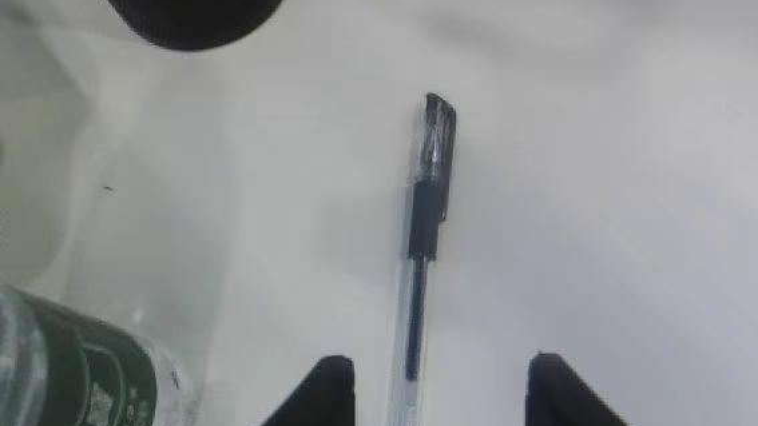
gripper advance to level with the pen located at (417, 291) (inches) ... 4
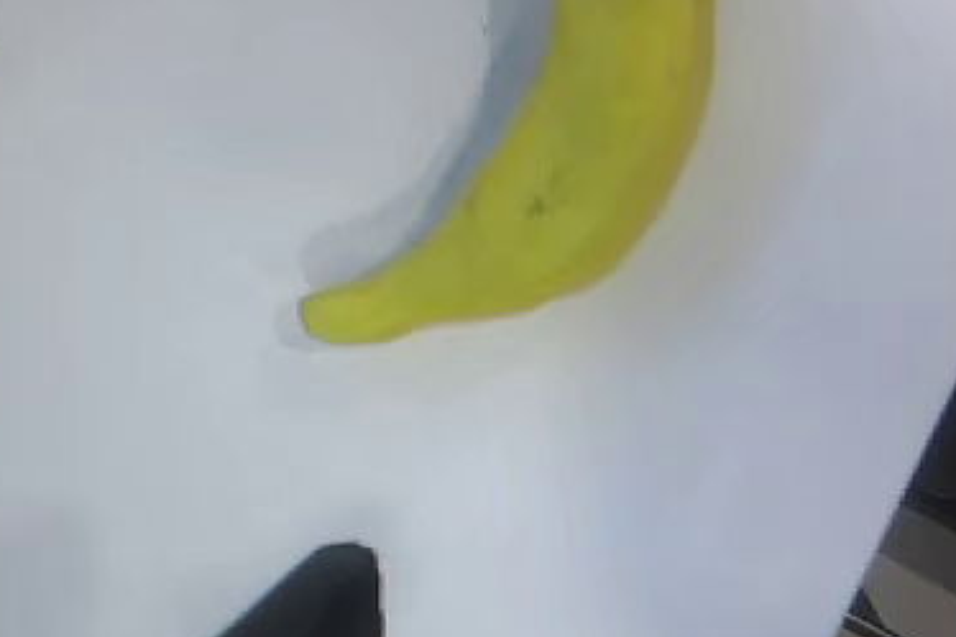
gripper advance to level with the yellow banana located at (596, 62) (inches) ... 6
